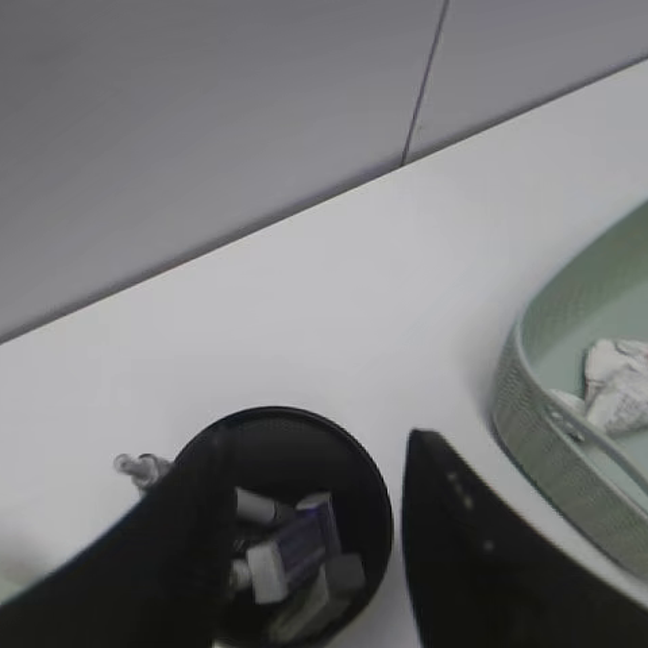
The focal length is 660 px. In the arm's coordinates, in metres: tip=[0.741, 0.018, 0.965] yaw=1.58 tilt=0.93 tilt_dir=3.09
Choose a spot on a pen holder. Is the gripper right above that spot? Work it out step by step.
Pen holder: at (277, 520)
Going straight down, the gripper lands at: (285, 581)
Offset right in the image ≈ -0.003 m
Offset up in the image ≈ 0.021 m
Image right, in the arm's axes = (cos(yaw), sin(yaw)) = (cos(1.58), sin(1.58)) = (-0.009, 1.000)
Image up, in the arm's axes = (-sin(yaw), cos(yaw)) = (-1.000, -0.009)
Move = offset right * image right + offset up * image up = -0.003 * (-0.009, 1.000) + 0.021 * (-1.000, -0.009) = (-0.021, -0.003) m
Target = tip + move = (0.741, 0.018) + (-0.021, -0.003) = (0.720, 0.015) m
Distance to move = sqrt((-0.021)^2 + (-0.003)^2) = 0.021 m
Lined up (within 0.02 m)? 0.021 >= 0.02, so no
